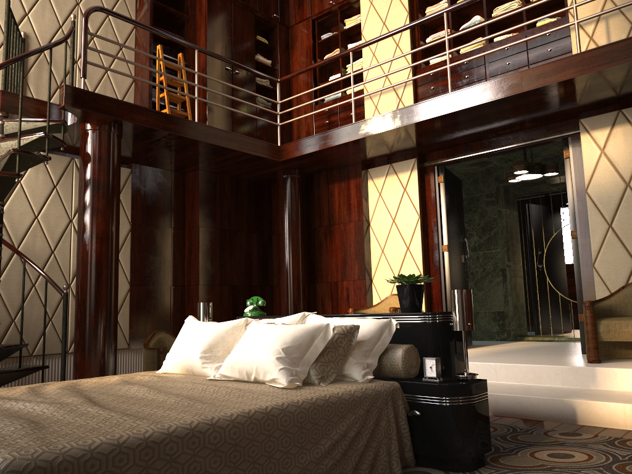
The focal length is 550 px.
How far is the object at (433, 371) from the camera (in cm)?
238.2
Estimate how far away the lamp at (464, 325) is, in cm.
243.0
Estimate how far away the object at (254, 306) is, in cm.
365.3
